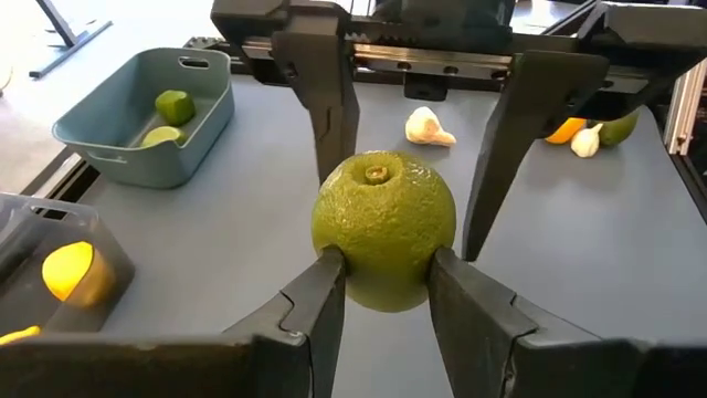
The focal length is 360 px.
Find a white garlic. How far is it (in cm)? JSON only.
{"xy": [586, 139], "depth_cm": 42.9}
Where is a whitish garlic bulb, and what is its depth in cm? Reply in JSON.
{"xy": [425, 132], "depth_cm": 44.1}
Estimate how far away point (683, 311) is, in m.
0.318
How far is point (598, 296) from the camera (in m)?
0.328
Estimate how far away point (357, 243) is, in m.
0.100
